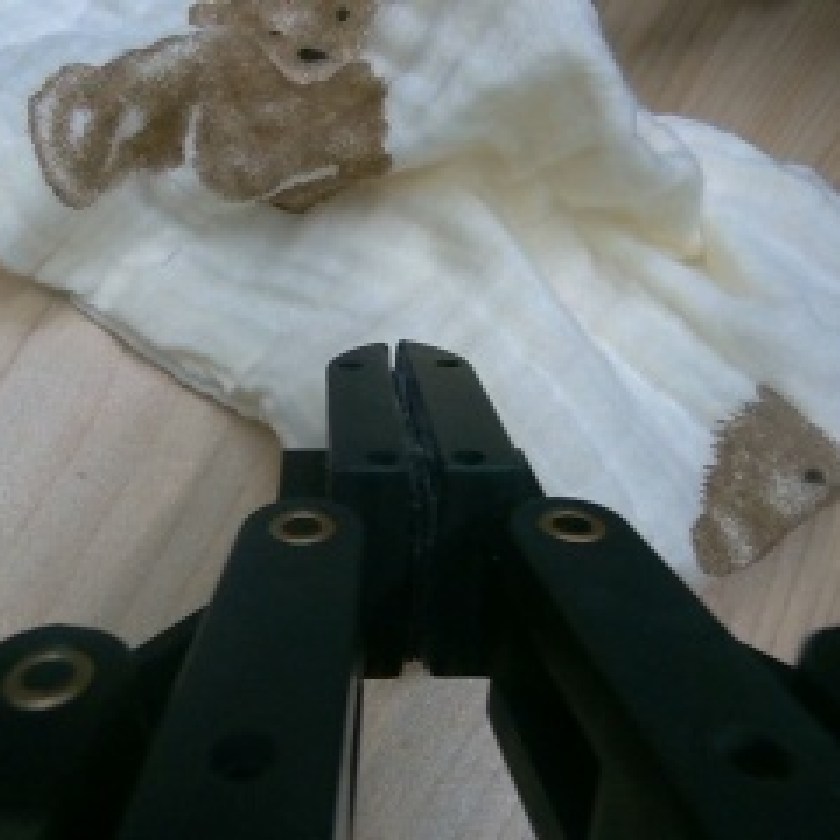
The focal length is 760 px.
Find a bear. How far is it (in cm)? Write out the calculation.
Pixel: (250, 96)
Edges: (29, 106), (383, 106)
Size in pixels = 383 - 29 = 354 px
Physical size ~ 5.7 cm
Distance from the camera = focal length * physical size / size in pixels = 760 * 5.7 / 354 = 12.2 cm
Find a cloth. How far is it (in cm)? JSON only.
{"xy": [299, 180], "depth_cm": 12.6}
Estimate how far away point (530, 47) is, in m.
0.12
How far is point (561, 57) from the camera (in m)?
0.12
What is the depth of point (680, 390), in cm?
12.7
